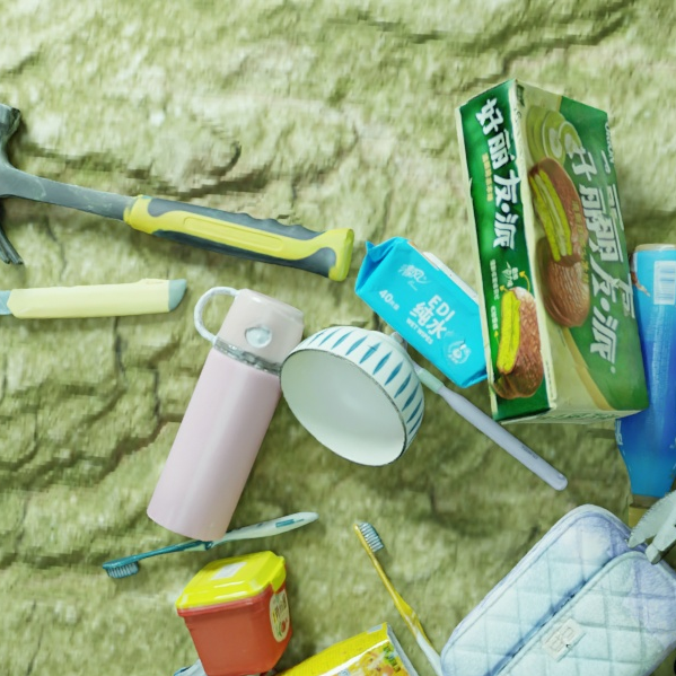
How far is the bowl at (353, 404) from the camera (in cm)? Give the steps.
Edge pixels: (283, 394), (423, 394)
Physical span across the line of sight: about 11.1 cm
Apparent span = 423 - 283 = 140 px
Focal length: about 1040 px
Distance = focal length * physical span / apparent span = 1040 * 11.1 / 140 = 82.5 cm
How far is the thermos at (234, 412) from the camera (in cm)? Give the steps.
Edge pixels: (260, 292), (172, 530)
Physical span across the line of sight: about 20.4 cm
Apparent span = sqrt((260 - 172)^2 + (530 - 292)^2) = 254 px
Distance = focal length * physical span / apparent span = 1040 * 20.4 / 254 = 83.5 cm
